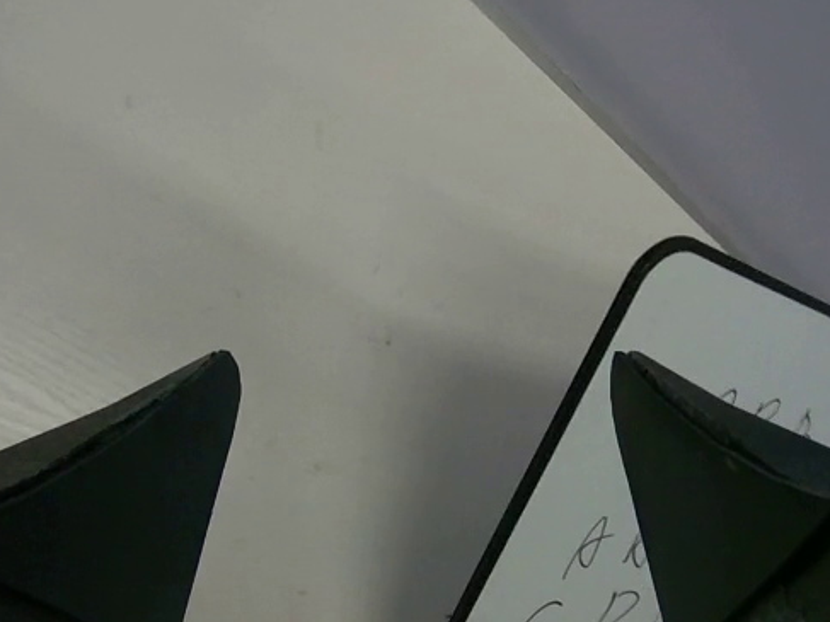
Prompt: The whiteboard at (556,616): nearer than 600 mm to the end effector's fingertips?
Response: Yes.

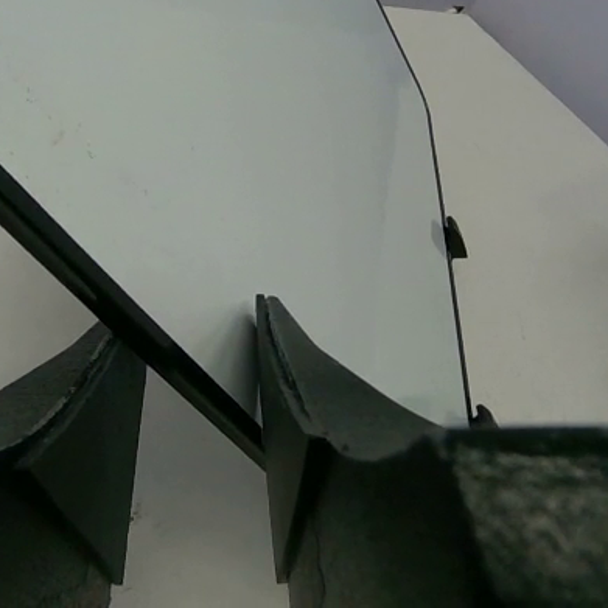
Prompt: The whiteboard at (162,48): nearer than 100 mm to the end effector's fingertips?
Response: Yes.

